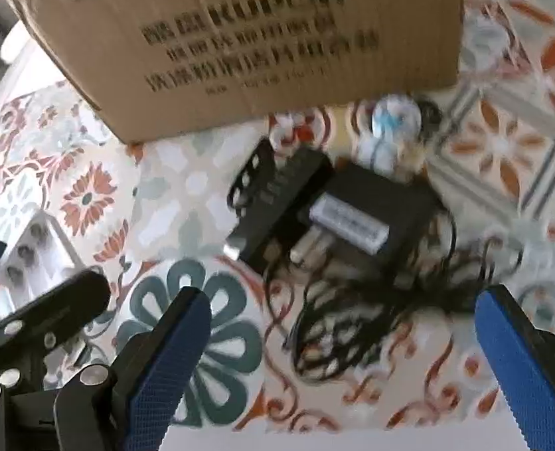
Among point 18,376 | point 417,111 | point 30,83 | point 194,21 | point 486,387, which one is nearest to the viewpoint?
point 18,376

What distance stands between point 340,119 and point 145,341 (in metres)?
0.188

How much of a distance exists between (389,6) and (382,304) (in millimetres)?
143

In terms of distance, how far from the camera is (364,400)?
0.172m

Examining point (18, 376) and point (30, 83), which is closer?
point (18, 376)

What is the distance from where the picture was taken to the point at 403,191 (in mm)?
177

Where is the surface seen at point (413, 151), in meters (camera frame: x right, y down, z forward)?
(0.076, -0.041, 0.217)

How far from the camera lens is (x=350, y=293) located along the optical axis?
19.3 cm

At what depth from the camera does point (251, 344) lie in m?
0.198

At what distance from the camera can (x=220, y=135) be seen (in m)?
0.261

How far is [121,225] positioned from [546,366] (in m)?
0.244

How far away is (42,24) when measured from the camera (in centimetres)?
17.3

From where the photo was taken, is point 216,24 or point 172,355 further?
point 216,24

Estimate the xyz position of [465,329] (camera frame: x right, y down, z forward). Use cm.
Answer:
(8.5, 5.0, 17.1)

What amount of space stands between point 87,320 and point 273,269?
0.335 feet

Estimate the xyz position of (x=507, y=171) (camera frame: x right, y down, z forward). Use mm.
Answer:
(124, -28, 196)

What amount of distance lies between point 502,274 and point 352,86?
0.135 metres

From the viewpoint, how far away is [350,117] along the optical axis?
0.239 meters

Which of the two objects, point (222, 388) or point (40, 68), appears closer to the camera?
point (222, 388)

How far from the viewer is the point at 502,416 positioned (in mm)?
150

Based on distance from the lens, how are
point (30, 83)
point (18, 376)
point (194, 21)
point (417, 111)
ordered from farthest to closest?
point (30, 83) → point (417, 111) → point (194, 21) → point (18, 376)

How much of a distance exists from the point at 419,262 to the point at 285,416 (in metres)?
0.098

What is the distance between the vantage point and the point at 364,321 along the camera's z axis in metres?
0.187
